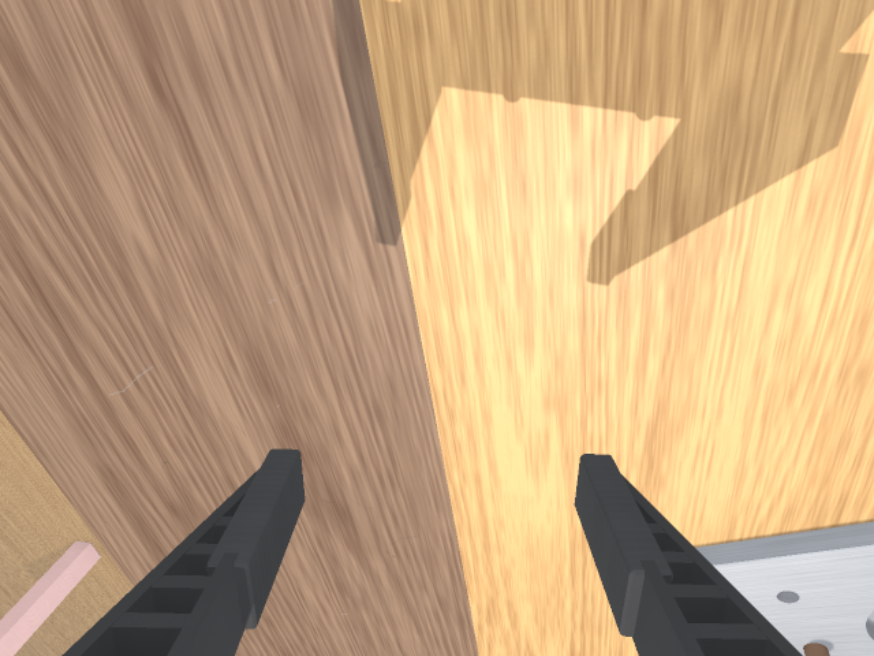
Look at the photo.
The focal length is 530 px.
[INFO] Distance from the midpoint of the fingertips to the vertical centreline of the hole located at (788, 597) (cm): 17.4cm
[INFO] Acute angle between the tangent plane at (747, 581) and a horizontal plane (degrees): 0°
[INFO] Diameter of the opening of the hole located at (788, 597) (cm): 0.8cm
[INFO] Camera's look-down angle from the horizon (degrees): 54°
